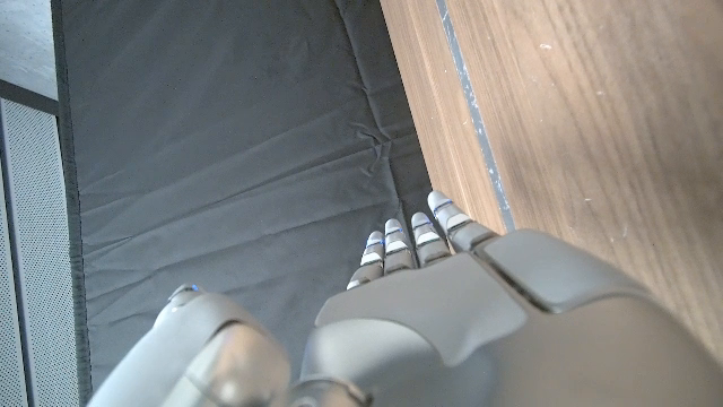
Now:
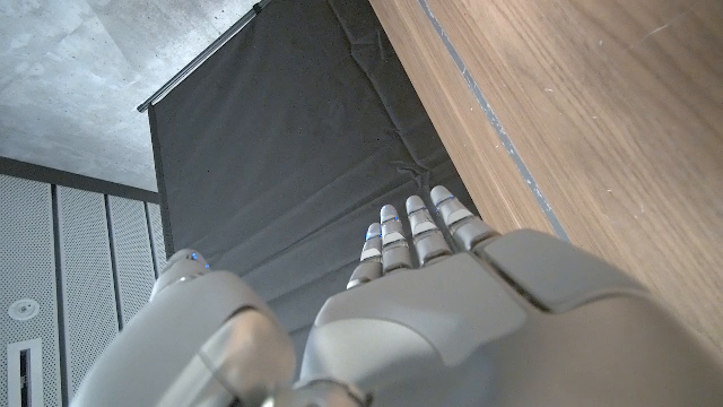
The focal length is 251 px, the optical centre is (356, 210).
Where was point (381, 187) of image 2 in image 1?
[336, 150]
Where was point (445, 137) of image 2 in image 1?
[415, 106]
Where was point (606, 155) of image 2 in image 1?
[598, 151]
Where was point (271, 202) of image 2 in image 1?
[206, 145]
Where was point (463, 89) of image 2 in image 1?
[441, 44]
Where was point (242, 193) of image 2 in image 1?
[170, 127]
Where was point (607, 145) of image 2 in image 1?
[605, 136]
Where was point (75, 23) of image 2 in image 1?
out of view
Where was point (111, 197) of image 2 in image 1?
[5, 101]
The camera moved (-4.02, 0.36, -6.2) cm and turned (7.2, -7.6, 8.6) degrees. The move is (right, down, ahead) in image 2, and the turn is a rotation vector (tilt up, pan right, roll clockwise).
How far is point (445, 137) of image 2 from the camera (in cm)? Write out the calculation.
Same point in image 1: (415, 106)
Lens distortion: small, but non-square pixels can throw off triangulation
Depth ≈ 52.9 cm
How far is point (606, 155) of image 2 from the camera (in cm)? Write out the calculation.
Same point in image 1: (598, 151)
Lens distortion: small
Without the rotation = (598, 151) rotated by (-7.2, 7.6, -8.6) degrees = (650, 135)
Parallax in x = 650 − 606 = 44 px
Pixels from centre = 650 − 356 = 294 px
Depth = (focal length × move right − pixels from centre × move ahead) ÷ parallax = (251 × (-4.02) − 294 × (-6.2)) ÷ 44 = (-1009.02 − (-1822.8)) ÷ 44 = 813.78 ÷ 44 = 18.5 cm
